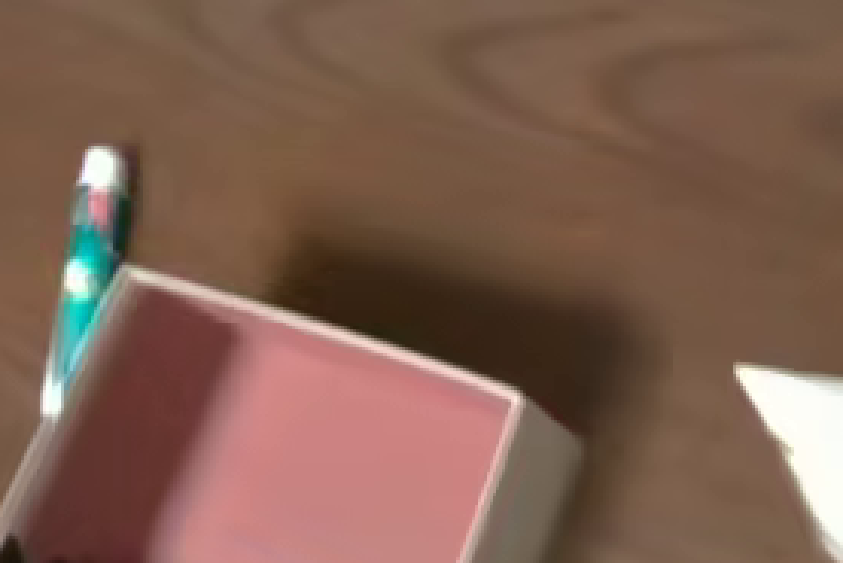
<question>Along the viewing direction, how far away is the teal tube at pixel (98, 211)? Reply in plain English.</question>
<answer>The teal tube at pixel (98, 211) sits about 52 cm away.</answer>
